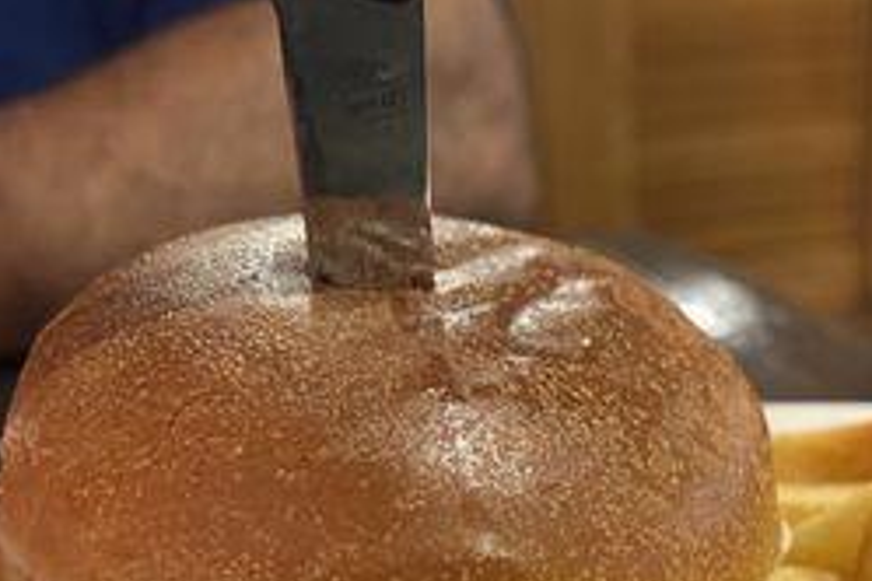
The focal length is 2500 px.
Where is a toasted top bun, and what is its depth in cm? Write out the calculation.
Location: (386, 463)
Opposite edges: (1, 442), (772, 484)
Apparent span = sqrt((772 - 1)^2 + (484 - 442)^2) = 772 px
Real span: about 10.6 cm
Depth = focal length * real span / apparent span = 2500 * 10.6 / 772 = 34.3 cm
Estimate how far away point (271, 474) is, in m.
0.334
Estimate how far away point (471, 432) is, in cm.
34.0
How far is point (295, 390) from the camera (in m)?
0.340
